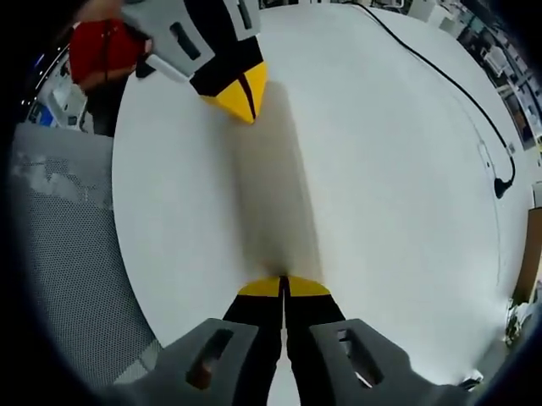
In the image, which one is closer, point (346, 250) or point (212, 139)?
point (346, 250)

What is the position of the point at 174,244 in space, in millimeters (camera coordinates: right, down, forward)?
(-111, 50, 161)

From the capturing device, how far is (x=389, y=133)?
0.530 ft

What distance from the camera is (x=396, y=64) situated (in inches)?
7.00

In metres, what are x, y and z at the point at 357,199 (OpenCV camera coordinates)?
(0.071, 0.001, 0.154)

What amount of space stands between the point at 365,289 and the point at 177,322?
211 mm

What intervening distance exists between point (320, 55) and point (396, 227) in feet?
0.78

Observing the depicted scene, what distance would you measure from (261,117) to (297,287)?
15.9cm

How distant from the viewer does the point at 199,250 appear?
158 mm

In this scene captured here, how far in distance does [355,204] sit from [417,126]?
0.452 ft

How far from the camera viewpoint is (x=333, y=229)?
152 mm

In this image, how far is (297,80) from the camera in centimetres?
17.9

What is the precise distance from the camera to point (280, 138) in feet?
0.55

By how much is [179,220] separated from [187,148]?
0.261ft

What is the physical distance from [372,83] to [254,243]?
23.5cm

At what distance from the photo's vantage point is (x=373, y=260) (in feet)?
0.47

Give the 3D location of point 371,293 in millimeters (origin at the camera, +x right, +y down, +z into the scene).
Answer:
(88, 93, 139)

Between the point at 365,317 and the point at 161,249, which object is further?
the point at 161,249

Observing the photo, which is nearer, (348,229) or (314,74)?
(348,229)

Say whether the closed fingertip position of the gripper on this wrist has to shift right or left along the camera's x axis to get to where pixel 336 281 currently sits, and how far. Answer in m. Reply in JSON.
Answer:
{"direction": "right", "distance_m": 0.040}

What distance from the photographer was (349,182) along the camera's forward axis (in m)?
0.16

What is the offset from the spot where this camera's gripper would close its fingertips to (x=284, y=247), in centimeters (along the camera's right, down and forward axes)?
(-0.8, -1.2, 2.5)

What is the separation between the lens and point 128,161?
0.18 metres

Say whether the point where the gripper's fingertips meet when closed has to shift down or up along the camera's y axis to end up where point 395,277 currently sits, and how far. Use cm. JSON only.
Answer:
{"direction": "down", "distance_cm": 2.5}

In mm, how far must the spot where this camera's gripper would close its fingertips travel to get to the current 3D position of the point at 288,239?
32
